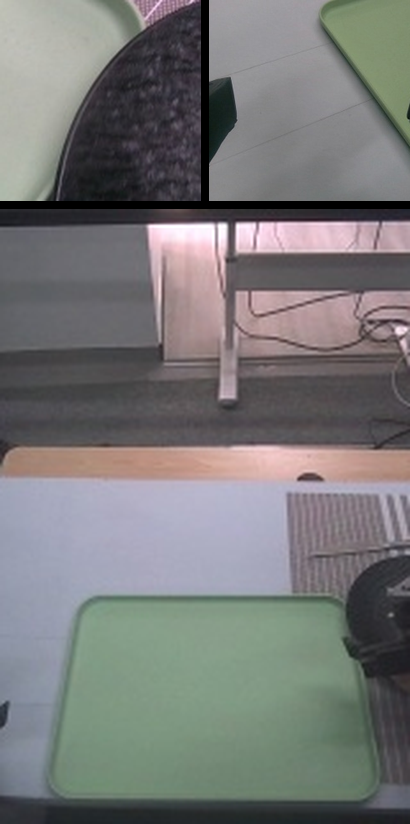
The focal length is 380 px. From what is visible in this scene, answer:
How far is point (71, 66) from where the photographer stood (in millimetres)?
177

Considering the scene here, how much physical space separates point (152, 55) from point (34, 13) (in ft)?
0.211

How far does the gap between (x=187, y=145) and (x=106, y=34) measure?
0.065 meters

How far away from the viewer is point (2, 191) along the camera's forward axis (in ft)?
0.502

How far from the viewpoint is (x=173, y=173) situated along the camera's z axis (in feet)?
0.497

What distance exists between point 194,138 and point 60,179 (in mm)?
56

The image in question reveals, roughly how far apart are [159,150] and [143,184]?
0.014 metres

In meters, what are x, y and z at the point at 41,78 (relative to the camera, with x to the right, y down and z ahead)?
(-0.027, -0.010, 0.173)

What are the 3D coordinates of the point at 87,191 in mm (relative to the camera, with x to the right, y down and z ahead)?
(-5, 32, 140)

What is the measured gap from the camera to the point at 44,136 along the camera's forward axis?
0.163 m

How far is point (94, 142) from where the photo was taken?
0.146m

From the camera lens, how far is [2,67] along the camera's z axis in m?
0.173

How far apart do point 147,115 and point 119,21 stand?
0.055 meters

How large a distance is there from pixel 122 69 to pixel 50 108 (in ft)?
0.120

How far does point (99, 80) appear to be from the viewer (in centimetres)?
15.3

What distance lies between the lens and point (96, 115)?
14.9 centimetres

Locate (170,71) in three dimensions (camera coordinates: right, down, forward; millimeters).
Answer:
(29, -13, 163)

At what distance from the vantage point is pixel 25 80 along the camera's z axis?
0.172m
